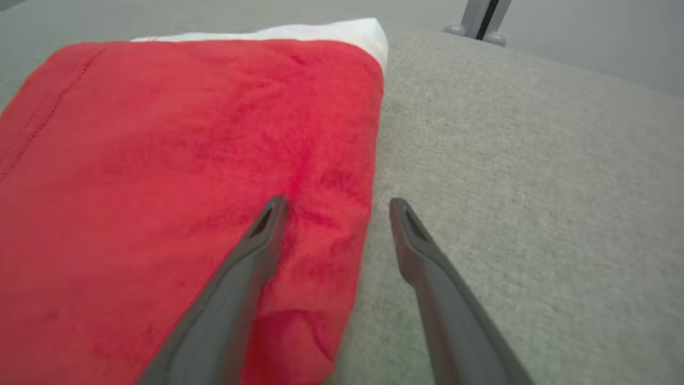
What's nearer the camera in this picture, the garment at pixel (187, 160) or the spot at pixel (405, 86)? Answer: The garment at pixel (187, 160).
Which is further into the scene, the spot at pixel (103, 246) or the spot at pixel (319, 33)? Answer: The spot at pixel (319, 33).
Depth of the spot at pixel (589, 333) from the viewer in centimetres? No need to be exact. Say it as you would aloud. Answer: Ten centimetres.
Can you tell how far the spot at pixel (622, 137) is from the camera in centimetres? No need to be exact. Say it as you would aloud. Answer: Sixteen centimetres.
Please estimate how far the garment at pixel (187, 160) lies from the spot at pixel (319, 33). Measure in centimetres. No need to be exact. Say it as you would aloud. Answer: Eight centimetres.
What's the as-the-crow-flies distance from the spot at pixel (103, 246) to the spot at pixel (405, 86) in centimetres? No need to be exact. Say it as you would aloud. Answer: Eighteen centimetres.
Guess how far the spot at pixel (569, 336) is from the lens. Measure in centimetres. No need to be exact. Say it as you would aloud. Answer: Nine centimetres.
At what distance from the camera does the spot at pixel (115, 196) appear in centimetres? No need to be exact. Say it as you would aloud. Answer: Nine centimetres.
